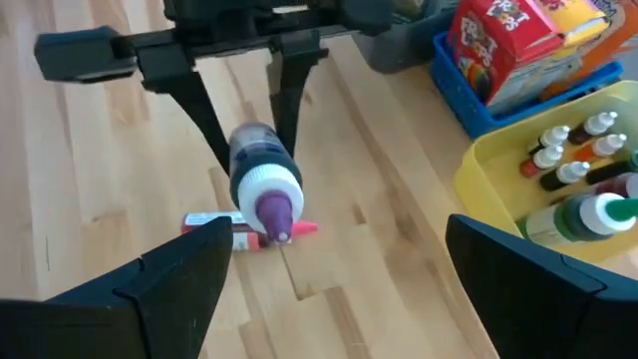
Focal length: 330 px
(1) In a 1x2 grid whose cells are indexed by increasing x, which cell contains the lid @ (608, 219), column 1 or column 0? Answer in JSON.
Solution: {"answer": "column 1"}
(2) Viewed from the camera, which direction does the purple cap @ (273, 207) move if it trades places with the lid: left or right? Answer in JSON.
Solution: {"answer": "right"}
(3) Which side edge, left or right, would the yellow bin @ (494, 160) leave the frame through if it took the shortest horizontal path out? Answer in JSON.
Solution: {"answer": "right"}
